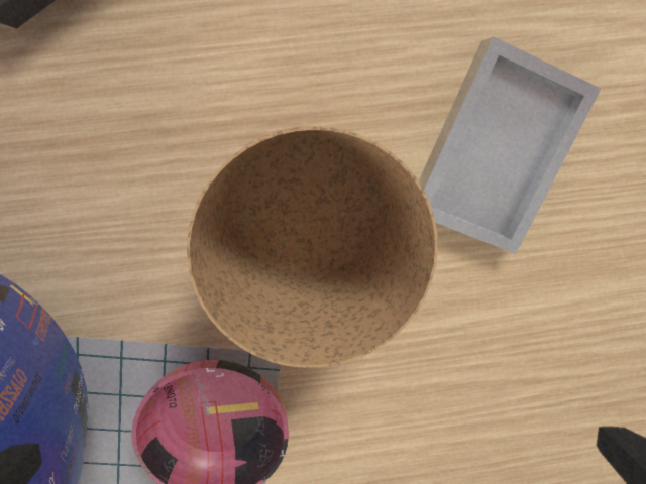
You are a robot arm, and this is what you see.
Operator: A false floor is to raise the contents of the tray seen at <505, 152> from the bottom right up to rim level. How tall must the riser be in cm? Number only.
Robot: 0.8
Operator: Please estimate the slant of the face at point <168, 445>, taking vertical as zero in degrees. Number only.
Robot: 45
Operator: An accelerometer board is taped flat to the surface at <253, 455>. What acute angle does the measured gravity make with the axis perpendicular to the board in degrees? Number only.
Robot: 48
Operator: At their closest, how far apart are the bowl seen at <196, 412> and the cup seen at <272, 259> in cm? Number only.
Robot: 4.8
